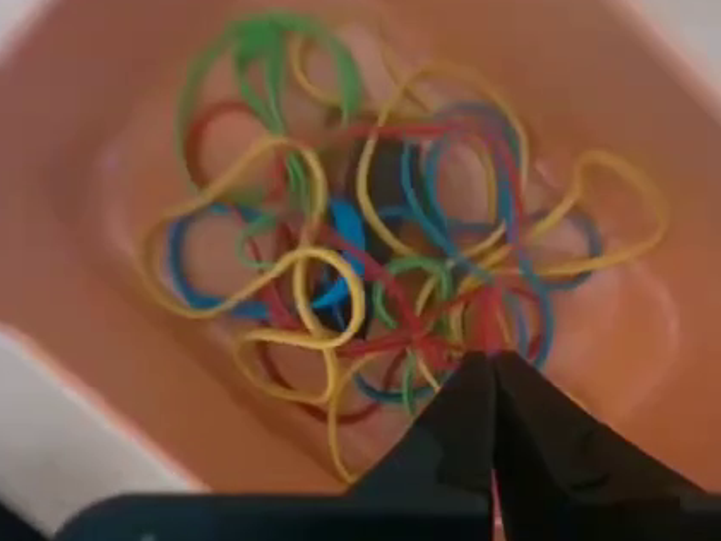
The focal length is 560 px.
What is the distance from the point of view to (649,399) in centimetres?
17.4

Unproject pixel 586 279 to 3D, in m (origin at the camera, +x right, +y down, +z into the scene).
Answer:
(0.072, 0.003, 0.168)

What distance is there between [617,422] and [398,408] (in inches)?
2.90

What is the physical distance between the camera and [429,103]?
0.168 m

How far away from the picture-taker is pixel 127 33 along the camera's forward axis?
178 mm

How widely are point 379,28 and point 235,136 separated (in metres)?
0.054

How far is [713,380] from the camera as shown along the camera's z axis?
0.171m

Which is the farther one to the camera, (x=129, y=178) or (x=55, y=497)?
(x=55, y=497)

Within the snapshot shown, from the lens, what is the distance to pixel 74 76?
0.180 meters

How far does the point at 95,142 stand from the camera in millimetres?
182

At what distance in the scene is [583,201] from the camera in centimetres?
16.8

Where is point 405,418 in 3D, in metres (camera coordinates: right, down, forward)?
(0.015, 0.047, 0.174)

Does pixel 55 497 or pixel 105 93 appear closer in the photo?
pixel 105 93

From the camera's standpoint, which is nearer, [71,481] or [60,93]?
[60,93]

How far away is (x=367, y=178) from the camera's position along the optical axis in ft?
0.545

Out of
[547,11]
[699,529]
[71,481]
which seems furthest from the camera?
[71,481]

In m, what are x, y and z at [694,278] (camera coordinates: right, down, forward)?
(0.110, 0.002, 0.169)

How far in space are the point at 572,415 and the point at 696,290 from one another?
12.8cm

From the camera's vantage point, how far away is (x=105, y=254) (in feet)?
0.597

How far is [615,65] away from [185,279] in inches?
5.89

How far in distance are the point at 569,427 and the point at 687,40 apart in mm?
149

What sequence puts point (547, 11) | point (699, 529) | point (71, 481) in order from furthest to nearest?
point (71, 481) → point (547, 11) → point (699, 529)

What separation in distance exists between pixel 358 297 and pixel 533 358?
6.0cm
